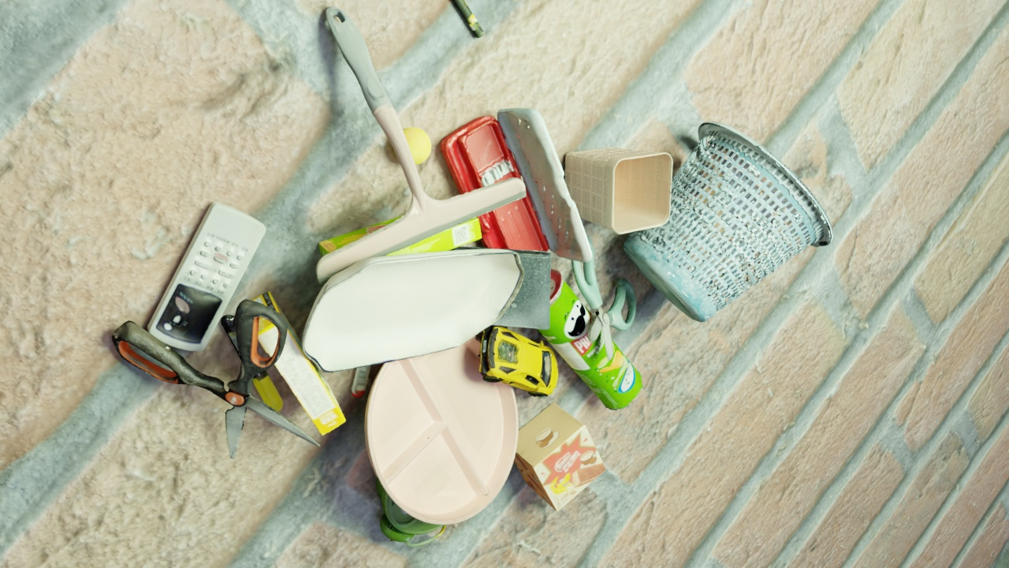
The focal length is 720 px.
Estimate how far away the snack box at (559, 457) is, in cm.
99.9
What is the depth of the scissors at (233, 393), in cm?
71.0
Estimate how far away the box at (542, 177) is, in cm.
83.9
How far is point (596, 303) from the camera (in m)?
0.940
